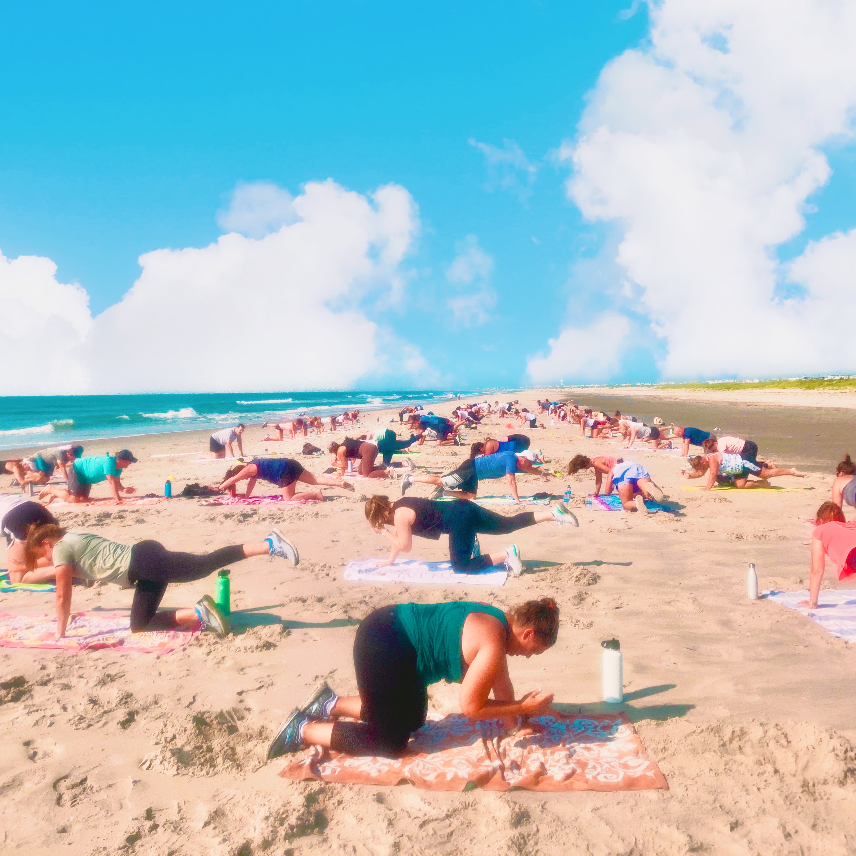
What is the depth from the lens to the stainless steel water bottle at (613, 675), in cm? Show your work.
Opposite edges: (611, 638), (612, 703)
Physical span across the line of sight ≈ 31.1 cm
Apparent span = sqrt((612 - 611)^2 + (703 - 638)^2) = 65 px
Focal length ≈ 940 px
Distance from the camera = focal length * physical span / apparent span = 940 * 31.1 / 65 = 449.8 cm
